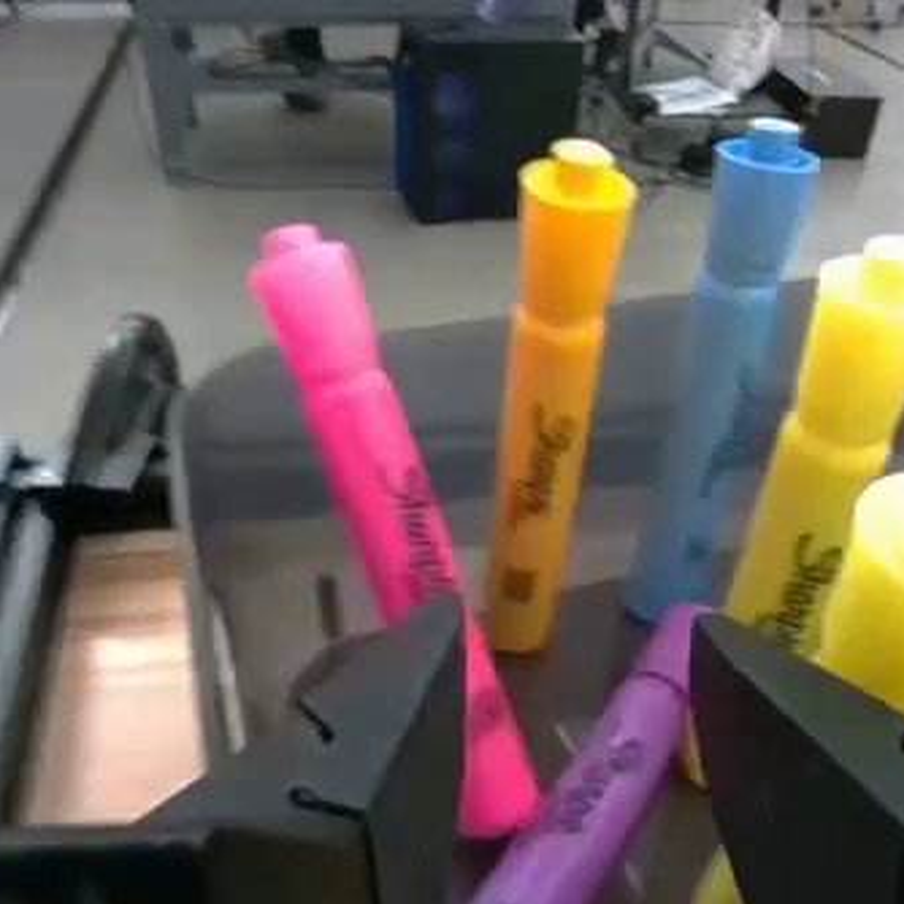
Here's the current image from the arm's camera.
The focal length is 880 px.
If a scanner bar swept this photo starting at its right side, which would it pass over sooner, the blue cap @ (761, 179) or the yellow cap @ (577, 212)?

the blue cap

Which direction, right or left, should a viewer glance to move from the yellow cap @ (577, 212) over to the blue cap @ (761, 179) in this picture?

right

